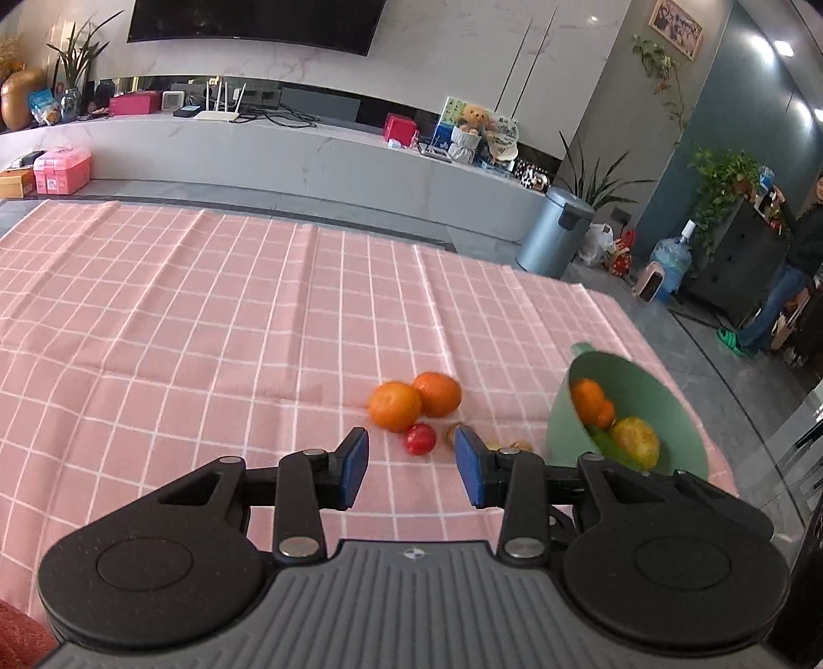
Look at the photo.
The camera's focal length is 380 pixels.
Judged by distance to the camera, the grey bin located at (553, 232) versus the green bowl located at (663, 391) is farther.
In this shot, the vertical image direction of the red tomato located at (419, 439) with respect to the grey bin located at (553, 232) is down.
Left/right direction to push the red tomato located at (419, 439) to the grey bin located at (553, 232): right.
toward the red tomato located at (419, 439), the camera-relative depth direction for the grey bin located at (553, 232): closer
